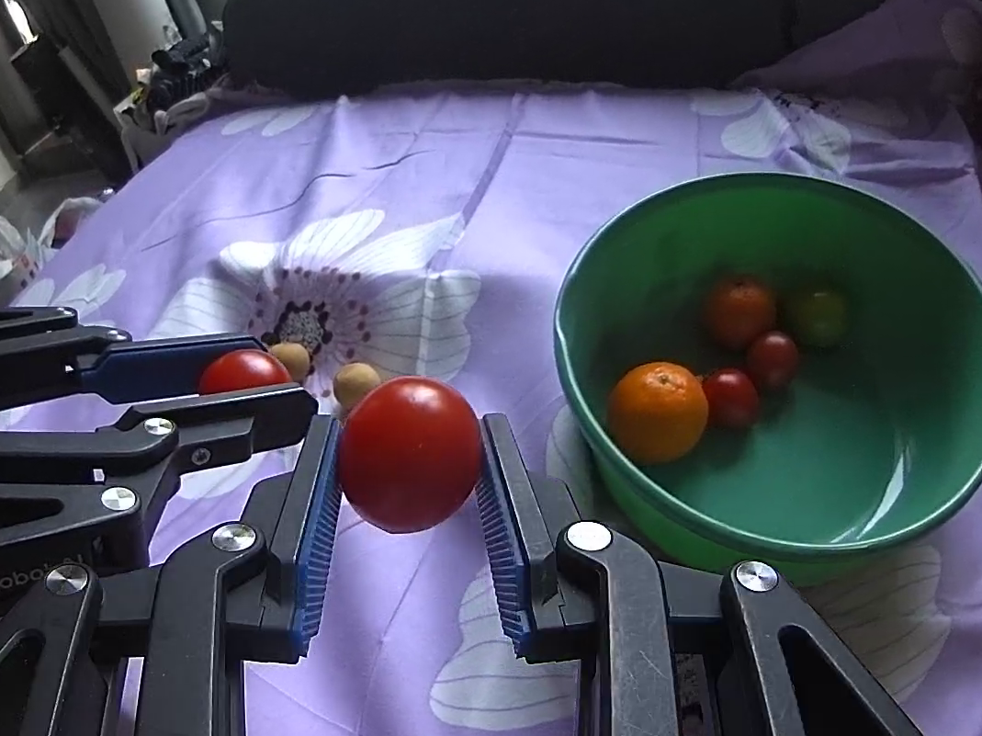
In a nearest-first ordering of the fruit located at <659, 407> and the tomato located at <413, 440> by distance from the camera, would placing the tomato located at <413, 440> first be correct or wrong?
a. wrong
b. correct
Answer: b
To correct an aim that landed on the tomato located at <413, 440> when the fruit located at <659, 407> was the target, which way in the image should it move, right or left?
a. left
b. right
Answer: b
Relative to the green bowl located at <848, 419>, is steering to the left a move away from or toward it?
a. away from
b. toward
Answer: a
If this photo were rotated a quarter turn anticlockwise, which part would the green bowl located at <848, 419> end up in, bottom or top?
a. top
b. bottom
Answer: a
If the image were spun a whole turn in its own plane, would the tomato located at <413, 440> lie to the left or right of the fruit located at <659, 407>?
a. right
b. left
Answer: b
